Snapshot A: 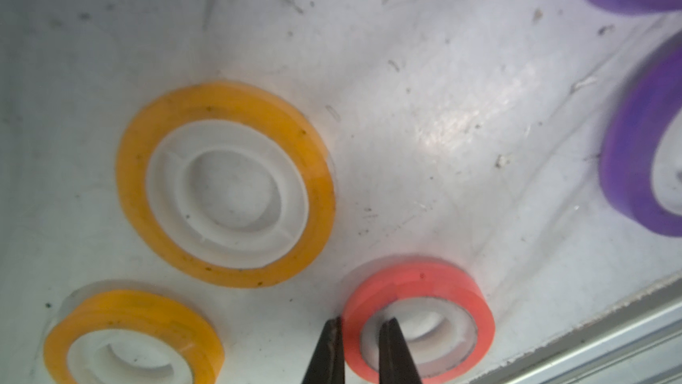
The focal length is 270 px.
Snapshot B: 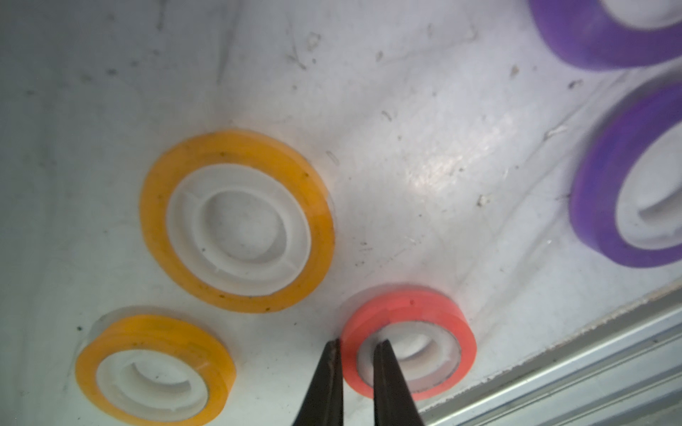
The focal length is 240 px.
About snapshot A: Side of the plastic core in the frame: left.
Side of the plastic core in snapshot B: left.
